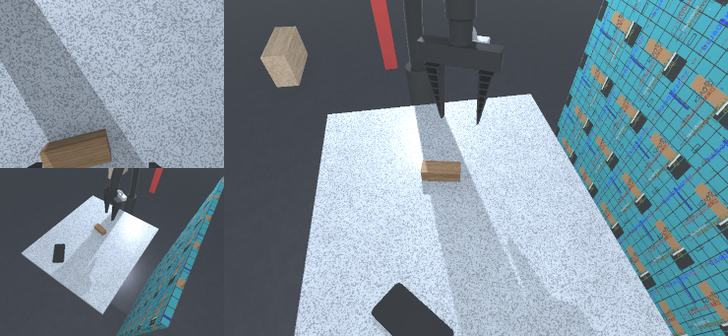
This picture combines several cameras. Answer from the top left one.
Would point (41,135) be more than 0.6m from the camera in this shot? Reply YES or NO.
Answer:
NO
